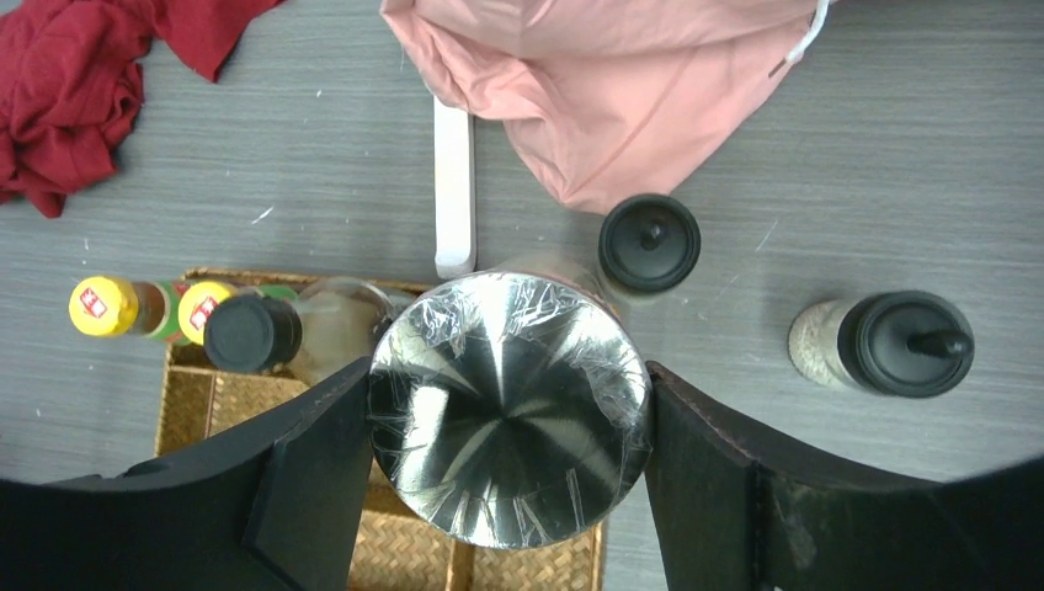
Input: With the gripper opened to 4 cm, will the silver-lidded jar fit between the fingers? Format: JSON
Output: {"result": false}
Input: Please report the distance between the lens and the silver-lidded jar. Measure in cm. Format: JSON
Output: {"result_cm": 12.1}
